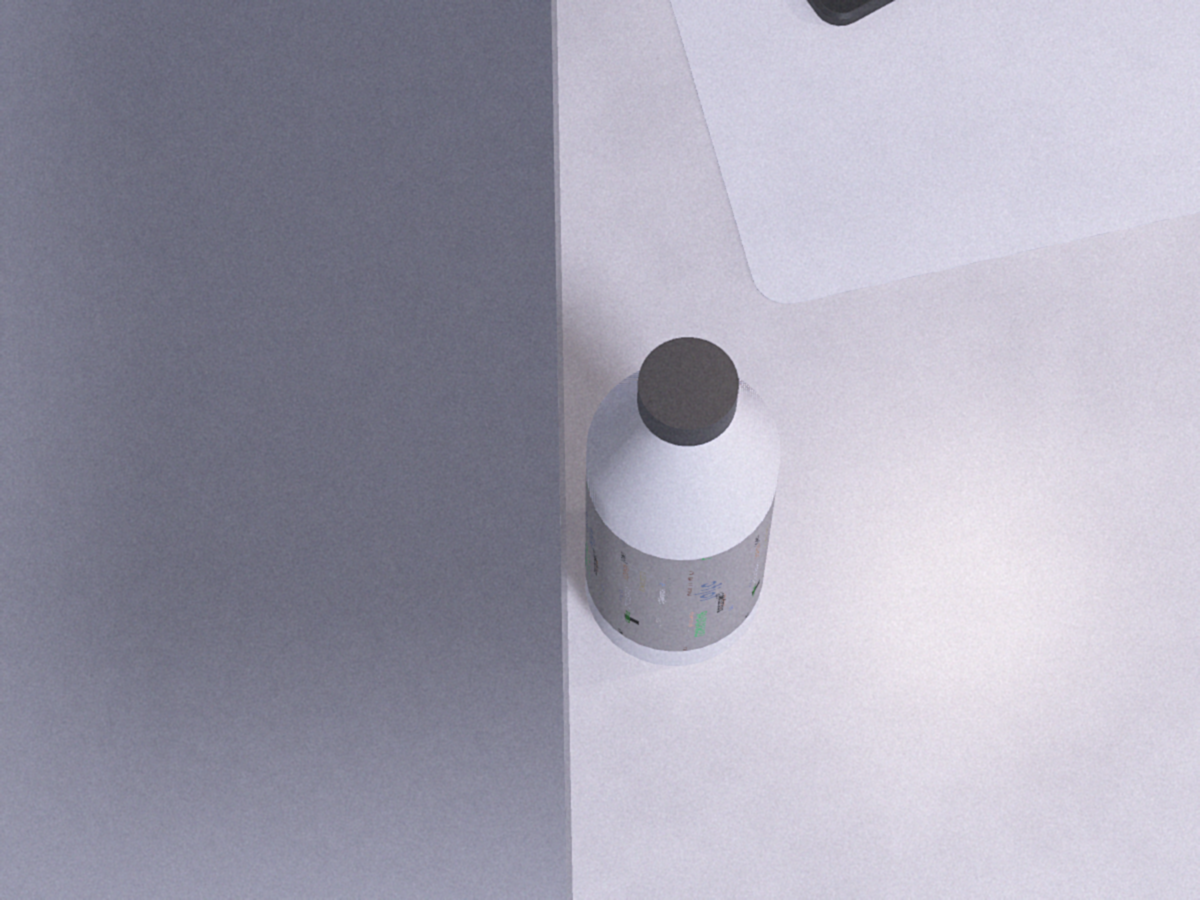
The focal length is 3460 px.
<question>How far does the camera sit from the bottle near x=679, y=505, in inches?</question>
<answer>roughly 41.3 inches</answer>
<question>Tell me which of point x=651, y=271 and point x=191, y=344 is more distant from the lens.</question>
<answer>point x=191, y=344</answer>
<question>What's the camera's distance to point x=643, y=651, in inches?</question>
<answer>roughly 45.6 inches</answer>
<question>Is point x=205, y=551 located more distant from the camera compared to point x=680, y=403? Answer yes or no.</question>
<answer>yes</answer>
